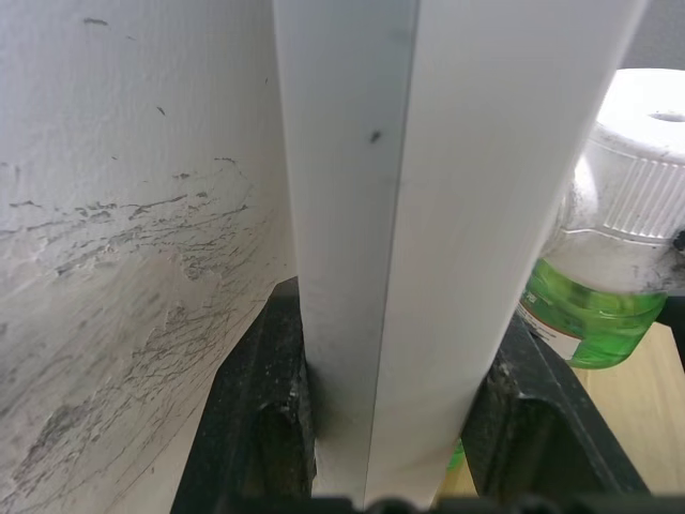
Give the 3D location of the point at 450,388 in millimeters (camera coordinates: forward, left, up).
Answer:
(62, -16, -20)

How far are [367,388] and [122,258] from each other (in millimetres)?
57

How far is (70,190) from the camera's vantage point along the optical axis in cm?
7.0

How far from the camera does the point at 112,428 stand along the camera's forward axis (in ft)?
0.342

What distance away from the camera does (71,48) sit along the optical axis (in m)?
0.061

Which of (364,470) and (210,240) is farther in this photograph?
(210,240)

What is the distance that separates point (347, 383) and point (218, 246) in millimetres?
63

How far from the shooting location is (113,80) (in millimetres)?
69

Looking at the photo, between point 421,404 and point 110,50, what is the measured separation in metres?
0.074

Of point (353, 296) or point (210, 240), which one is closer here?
point (353, 296)

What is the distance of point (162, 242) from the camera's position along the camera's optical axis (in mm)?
93

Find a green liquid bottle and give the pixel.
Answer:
(583, 315)

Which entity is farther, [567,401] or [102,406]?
[102,406]

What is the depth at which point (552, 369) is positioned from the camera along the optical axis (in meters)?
0.062

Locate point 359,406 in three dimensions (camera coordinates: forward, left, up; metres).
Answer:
(0.064, -0.002, -0.023)

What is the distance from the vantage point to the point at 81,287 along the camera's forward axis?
3.14 inches

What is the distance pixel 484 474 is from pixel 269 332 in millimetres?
41

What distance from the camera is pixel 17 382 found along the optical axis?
0.075 m
